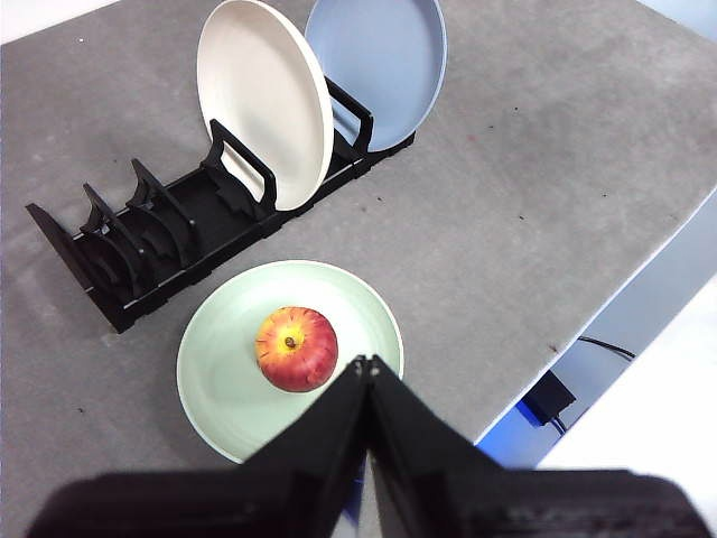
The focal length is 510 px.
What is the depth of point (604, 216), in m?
0.598
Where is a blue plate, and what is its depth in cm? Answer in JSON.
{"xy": [382, 49], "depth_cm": 57.0}
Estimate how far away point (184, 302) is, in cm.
50.9
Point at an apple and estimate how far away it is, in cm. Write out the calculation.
Position in the image: (297, 346)
Opposite edges: (296, 306), (296, 391)
Span in the image = 391 - 306 = 85 px
Real span ≈ 7.2 cm
Distance from the camera = focal length · real span / span in the image = 510 · 7.2 / 85 = 43.2 cm
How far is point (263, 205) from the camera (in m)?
0.534
